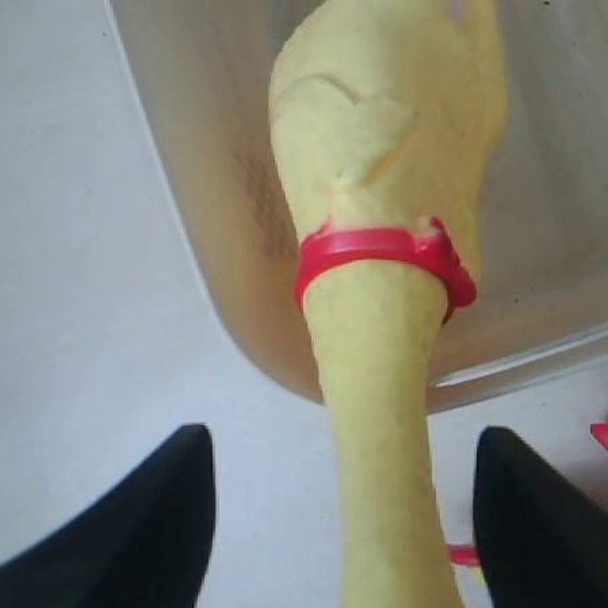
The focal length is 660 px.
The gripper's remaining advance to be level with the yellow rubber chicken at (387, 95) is 75 mm.
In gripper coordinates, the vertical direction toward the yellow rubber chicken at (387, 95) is up.
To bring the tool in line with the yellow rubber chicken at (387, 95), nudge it right.
